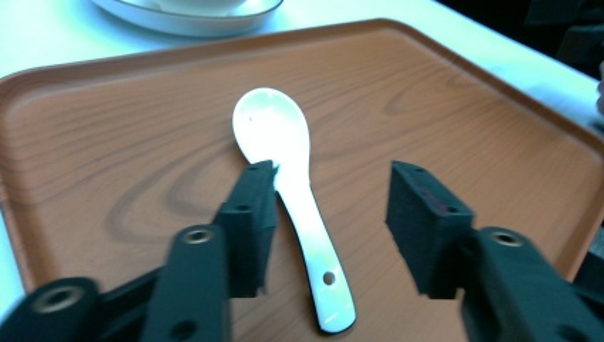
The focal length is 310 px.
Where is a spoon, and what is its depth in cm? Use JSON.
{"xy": [269, 121], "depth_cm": 18.7}
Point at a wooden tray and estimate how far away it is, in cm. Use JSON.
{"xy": [123, 160], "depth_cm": 16.2}
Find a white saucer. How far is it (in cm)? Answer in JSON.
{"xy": [204, 24], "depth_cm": 23.5}
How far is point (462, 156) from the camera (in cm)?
23.0
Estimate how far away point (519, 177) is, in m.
0.227
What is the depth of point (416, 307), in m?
0.143
